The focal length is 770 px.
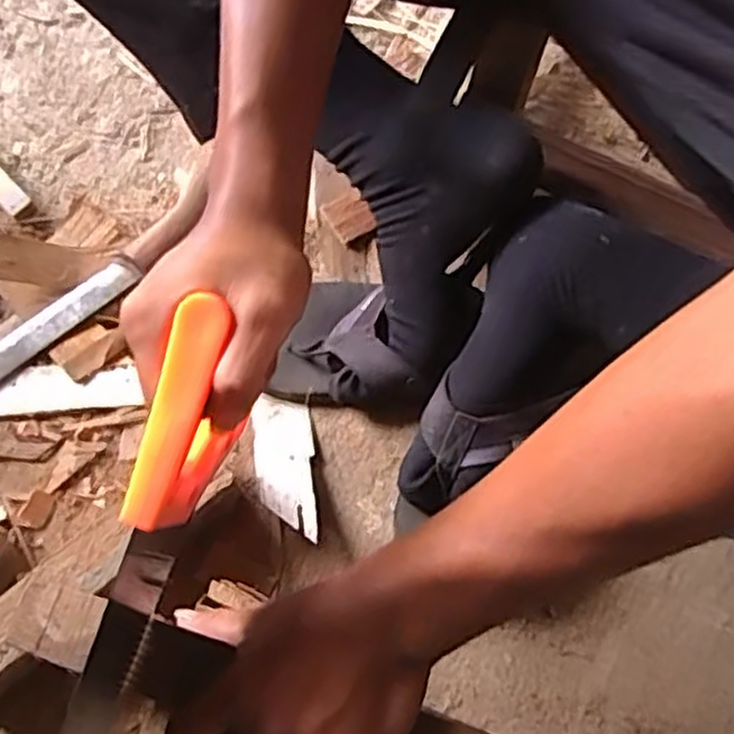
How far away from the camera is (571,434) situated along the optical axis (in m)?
0.297

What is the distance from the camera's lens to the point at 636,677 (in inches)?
20.72

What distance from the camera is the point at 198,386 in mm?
313

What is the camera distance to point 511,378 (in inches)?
20.31

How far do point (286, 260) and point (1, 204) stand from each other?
0.457 meters

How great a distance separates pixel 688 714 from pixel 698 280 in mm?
276

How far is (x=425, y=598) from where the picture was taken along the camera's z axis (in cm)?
34.0

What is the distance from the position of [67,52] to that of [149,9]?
288mm

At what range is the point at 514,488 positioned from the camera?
0.314 meters

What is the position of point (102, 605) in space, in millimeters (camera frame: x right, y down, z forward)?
(-136, 122, 383)

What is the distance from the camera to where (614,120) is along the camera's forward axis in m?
0.732

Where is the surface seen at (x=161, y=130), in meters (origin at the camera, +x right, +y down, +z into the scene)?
(-0.198, -0.225, 0.721)

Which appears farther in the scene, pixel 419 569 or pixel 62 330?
pixel 62 330

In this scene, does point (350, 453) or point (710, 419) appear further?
point (350, 453)

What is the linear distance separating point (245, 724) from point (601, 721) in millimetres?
268

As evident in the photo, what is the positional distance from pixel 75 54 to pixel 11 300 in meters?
0.291

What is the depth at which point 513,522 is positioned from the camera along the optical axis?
310 millimetres

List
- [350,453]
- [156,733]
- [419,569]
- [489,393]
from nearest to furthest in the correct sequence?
1. [419,569]
2. [156,733]
3. [489,393]
4. [350,453]

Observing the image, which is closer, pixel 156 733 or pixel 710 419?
pixel 710 419

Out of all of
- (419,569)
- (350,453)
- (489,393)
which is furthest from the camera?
(350,453)

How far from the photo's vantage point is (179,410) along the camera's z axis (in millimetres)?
311

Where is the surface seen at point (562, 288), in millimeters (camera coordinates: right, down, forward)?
(118, -48, 497)

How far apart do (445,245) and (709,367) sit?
30.8cm
